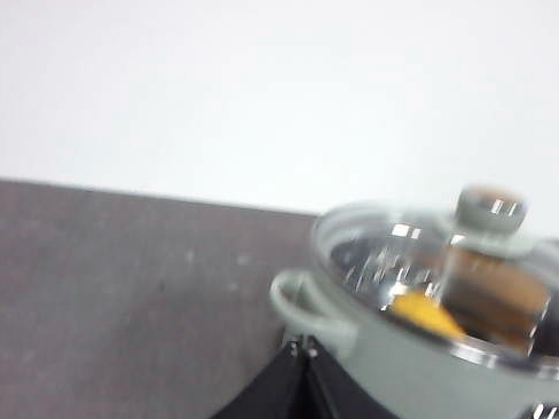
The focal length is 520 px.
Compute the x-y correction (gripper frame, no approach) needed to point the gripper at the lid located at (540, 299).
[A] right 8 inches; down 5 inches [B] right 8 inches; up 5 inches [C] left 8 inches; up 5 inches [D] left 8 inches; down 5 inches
[A]
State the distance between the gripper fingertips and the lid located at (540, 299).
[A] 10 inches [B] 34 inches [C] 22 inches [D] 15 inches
[D]
